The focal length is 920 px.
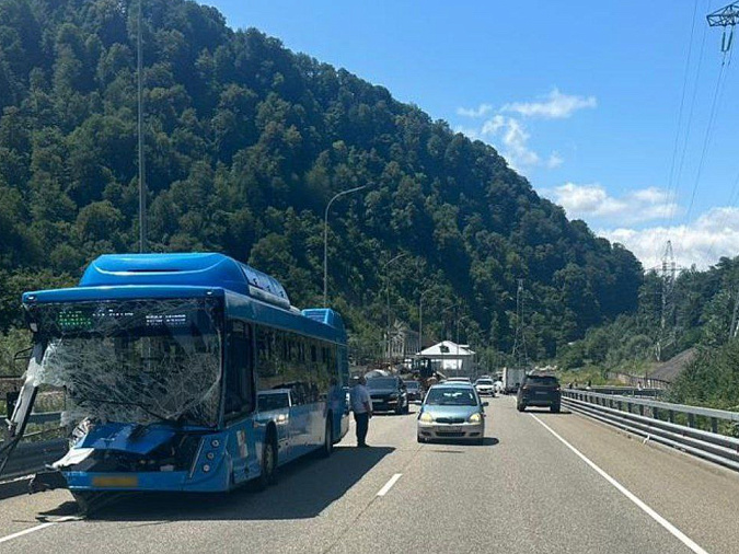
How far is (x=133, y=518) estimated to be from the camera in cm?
1153

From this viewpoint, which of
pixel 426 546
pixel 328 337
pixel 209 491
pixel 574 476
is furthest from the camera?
pixel 328 337

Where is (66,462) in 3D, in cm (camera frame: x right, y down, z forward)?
(-385, 236, 1158)

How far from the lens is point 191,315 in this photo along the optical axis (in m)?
11.9

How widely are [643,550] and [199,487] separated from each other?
17.8 feet

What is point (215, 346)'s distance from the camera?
473 inches

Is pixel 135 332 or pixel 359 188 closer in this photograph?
pixel 135 332

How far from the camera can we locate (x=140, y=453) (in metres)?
11.5

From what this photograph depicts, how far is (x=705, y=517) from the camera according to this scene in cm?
1182

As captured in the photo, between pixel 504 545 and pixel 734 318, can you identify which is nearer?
pixel 504 545

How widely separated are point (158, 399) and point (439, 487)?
4863mm

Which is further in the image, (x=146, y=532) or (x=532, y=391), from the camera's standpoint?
(x=532, y=391)

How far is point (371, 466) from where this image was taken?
1780 centimetres

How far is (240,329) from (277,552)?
4261 millimetres

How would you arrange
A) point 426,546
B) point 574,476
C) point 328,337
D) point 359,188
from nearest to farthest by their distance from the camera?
point 426,546, point 574,476, point 328,337, point 359,188

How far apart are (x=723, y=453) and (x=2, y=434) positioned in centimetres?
1297

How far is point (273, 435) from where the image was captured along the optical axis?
14.5 m

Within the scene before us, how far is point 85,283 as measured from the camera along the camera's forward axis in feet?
42.8

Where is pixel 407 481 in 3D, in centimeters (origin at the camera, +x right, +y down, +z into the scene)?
(63, 337, 1531)

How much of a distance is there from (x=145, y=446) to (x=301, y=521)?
88.3 inches

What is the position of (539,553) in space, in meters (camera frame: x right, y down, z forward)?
(1.66, 2.71, 9.14)

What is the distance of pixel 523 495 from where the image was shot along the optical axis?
44.6 feet

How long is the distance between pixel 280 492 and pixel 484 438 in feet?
37.9
